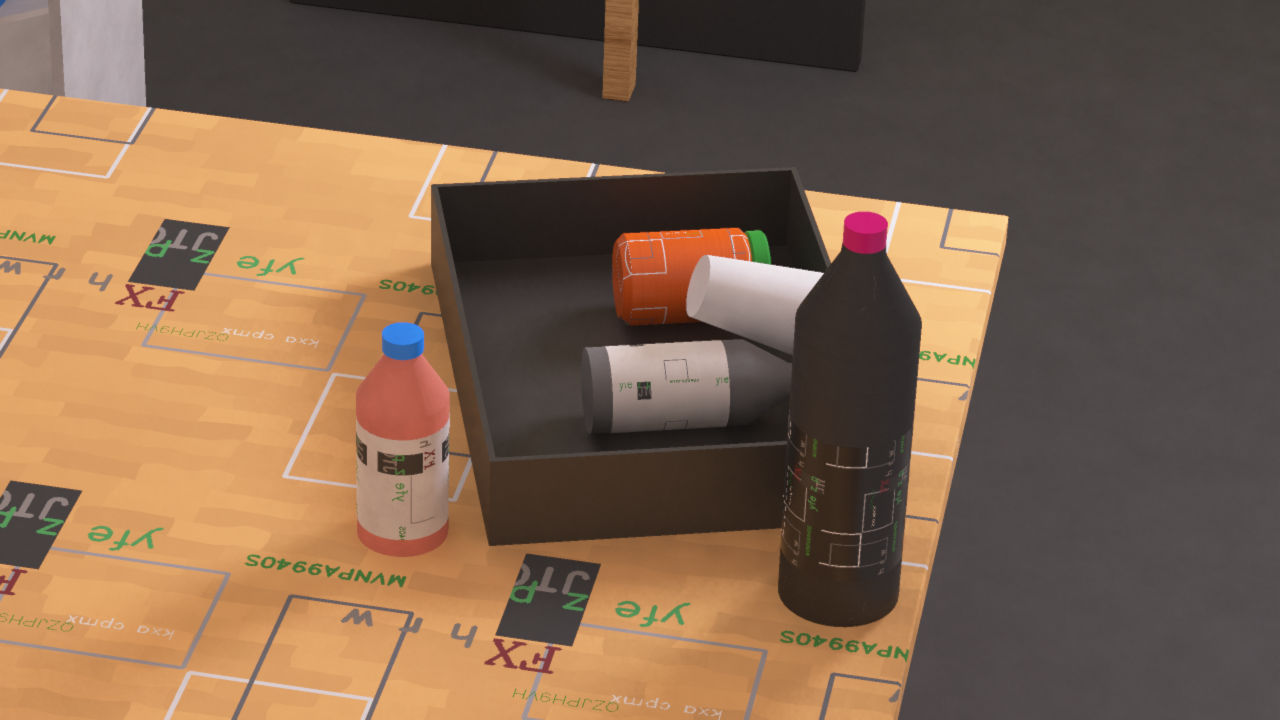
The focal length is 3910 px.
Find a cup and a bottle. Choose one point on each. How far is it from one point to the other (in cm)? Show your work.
Cup: at (749, 298), depth ~ 297.7 cm
Bottle: at (680, 385), depth ~ 296.1 cm
Gap across the image ~ 8.5 cm
Depth gap = 297.7 - 296.1 = 1.6 cm
Straight-line distance = sqrt(gap across the image**2 + depth gap**2) = sqrt(8.5**2 + 1.6**2) = 8.6 cm
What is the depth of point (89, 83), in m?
4.395
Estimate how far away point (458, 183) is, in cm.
316.4
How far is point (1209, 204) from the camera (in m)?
4.648
